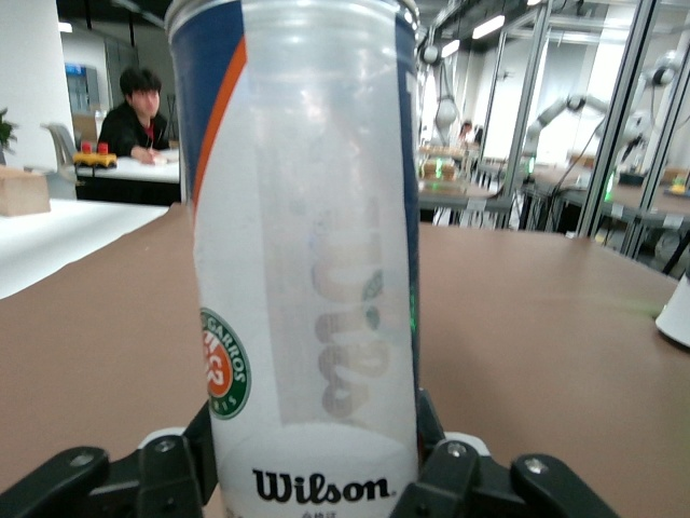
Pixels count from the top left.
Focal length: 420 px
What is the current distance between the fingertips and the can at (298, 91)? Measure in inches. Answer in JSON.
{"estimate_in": 4.8}

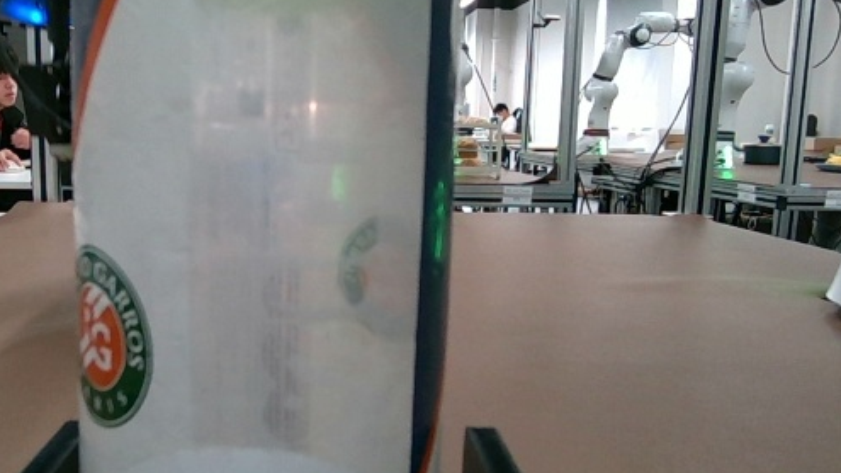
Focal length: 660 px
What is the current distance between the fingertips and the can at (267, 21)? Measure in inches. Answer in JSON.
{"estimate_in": 4.5}

